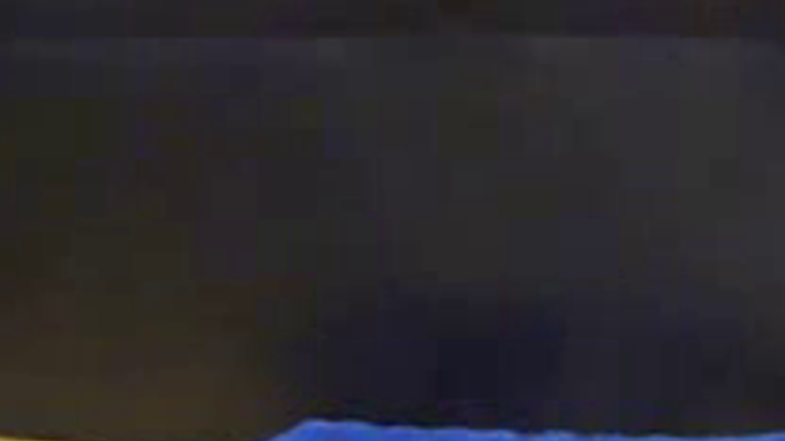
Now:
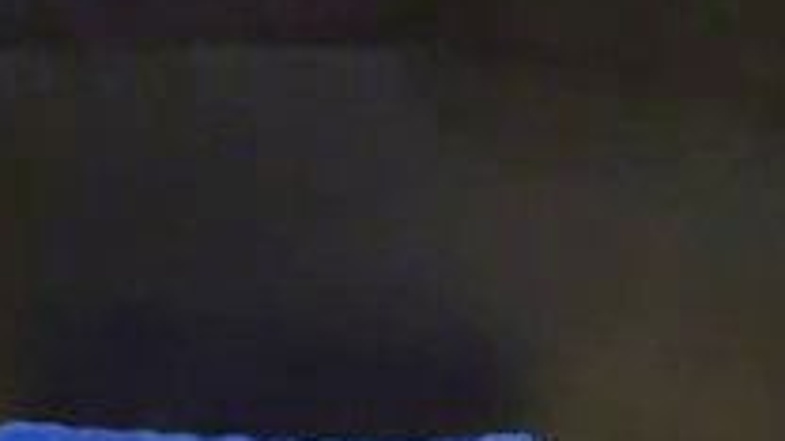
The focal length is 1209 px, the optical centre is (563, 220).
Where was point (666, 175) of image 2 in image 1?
out of view
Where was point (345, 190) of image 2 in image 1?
[698, 182]
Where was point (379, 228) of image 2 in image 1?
[730, 220]
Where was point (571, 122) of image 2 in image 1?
out of view
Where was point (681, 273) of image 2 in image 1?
out of view
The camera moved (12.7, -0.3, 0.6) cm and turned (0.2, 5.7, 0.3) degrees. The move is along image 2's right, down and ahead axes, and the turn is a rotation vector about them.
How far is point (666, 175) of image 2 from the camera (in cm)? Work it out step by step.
In image 1: out of view, so can't triangulate
Depth by eye: about 64.9 cm
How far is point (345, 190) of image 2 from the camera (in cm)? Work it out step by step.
In image 1: (698, 182)
Lens distortion: small
Without the rotation = (698, 182) rotated by (-0.2, -5.7, -0.3) degrees = (577, 186)
Shift in x = 577 - 345 = 232 px
Pixels from centre = 577 - 563 = 14 px
Depth = (focal length * move right - pixels from centre * move ahead) / shift = (1209 * 12.7 - 14 * 0.6) / 232 = (15354.3 - 8.4) / 232 = 15345.9 / 232 = 66.1 cm
